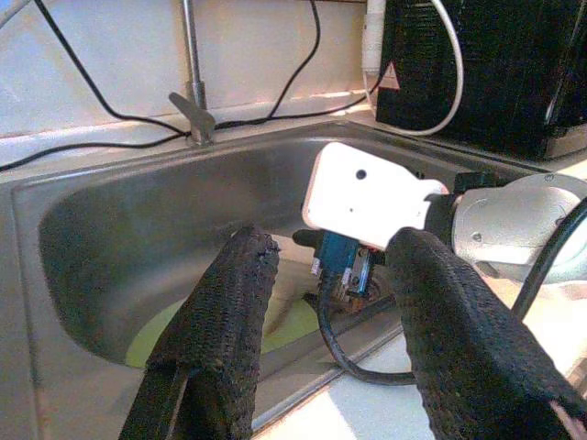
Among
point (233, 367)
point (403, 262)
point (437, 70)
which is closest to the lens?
point (233, 367)

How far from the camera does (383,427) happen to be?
16.7cm

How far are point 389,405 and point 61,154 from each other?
0.50 metres

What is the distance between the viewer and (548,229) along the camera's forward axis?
0.565 ft

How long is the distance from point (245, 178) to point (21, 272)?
0.33 meters

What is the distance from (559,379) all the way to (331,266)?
0.15 meters

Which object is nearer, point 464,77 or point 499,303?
point 499,303

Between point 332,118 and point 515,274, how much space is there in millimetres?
561

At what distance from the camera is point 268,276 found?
0.09m

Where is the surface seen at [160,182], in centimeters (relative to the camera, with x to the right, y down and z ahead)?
(-18.1, -5.2, 48.4)

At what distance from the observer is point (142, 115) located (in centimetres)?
54.2

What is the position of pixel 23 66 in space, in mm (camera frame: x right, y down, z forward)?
(-324, -185, 432)

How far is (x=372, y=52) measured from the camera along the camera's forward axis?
637 mm

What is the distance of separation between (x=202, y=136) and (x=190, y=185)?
2.99 inches

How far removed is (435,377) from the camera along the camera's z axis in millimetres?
69

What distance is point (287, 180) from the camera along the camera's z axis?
59.8 cm

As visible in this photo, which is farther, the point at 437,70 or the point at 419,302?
the point at 437,70

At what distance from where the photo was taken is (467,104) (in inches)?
20.64

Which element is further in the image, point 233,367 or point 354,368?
point 354,368

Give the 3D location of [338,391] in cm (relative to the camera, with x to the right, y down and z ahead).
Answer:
(2.0, 8.4, 18.3)

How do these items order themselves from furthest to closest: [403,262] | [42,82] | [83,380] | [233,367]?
1. [42,82]
2. [83,380]
3. [403,262]
4. [233,367]

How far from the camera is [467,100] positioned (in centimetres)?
52.2

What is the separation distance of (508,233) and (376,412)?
109 mm
